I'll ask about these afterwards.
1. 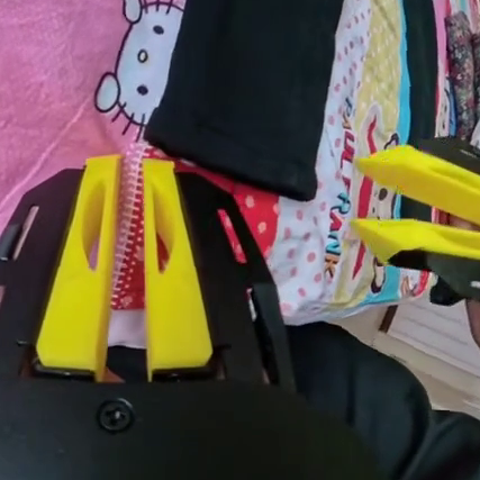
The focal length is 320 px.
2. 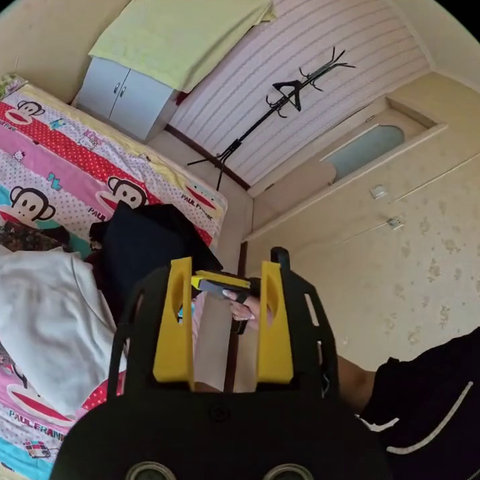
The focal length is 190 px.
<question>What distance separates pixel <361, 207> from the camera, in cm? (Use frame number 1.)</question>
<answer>74.0 cm</answer>
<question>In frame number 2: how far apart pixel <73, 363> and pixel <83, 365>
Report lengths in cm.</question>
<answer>1.8 cm</answer>
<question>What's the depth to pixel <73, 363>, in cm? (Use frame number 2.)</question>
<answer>18.0 cm</answer>
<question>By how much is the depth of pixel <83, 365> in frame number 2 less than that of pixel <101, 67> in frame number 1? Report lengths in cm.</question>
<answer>9.7 cm</answer>
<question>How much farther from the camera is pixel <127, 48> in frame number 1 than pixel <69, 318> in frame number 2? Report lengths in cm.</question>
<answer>9.6 cm</answer>
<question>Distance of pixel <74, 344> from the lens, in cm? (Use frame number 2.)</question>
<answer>19.7 cm</answer>
